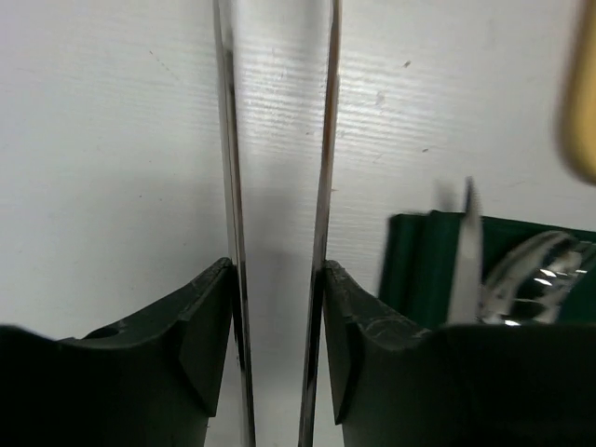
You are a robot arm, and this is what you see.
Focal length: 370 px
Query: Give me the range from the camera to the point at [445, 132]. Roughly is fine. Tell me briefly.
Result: That's 19 centimetres.
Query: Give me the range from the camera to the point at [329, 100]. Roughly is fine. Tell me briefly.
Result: That's 19 centimetres.
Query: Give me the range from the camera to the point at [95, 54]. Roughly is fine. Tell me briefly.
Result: That's 18 centimetres.
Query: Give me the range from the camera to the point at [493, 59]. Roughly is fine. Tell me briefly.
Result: That's 19 centimetres.
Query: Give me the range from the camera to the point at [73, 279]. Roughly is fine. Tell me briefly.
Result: That's 19 centimetres.
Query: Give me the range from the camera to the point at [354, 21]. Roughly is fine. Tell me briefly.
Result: That's 18 centimetres.
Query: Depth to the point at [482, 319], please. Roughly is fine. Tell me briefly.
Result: The depth is 19 centimetres.
